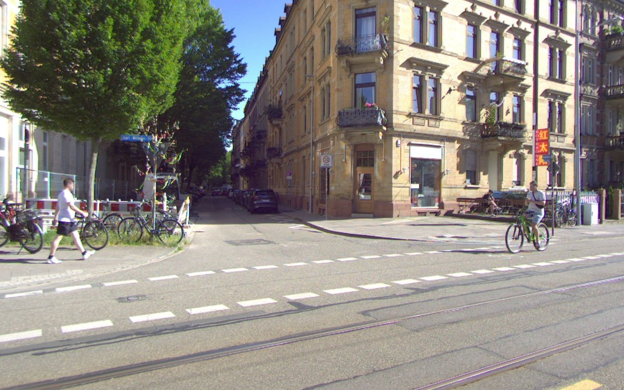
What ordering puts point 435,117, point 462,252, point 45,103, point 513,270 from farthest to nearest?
point 435,117 > point 45,103 > point 462,252 > point 513,270

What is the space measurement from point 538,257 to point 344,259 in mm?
4212

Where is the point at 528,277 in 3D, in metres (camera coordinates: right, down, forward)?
(3.54, 1.29, 7.47)

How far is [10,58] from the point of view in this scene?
10.5m

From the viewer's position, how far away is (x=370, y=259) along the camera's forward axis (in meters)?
8.73

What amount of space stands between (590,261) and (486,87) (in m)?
20.3

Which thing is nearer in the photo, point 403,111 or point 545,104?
point 403,111

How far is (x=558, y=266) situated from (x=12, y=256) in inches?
413

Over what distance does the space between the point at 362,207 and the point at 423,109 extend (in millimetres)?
6123

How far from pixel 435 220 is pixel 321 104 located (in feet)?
38.4

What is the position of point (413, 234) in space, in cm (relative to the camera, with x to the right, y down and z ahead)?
(324, 122, 1432)

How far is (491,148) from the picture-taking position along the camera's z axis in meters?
28.7

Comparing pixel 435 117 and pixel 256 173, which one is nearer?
pixel 435 117

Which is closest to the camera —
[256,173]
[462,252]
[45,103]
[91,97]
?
[462,252]

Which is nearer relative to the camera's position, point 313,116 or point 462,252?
point 462,252

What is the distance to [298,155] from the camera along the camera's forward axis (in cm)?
3340

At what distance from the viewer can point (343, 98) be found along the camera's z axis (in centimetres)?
2333

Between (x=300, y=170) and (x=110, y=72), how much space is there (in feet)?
70.4

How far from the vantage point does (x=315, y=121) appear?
27516 mm

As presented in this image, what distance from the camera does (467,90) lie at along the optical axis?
2668 centimetres

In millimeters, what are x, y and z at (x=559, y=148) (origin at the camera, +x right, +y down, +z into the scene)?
(17354, -3181, 32024)

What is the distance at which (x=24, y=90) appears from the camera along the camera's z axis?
1034 centimetres

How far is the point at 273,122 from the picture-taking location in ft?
153
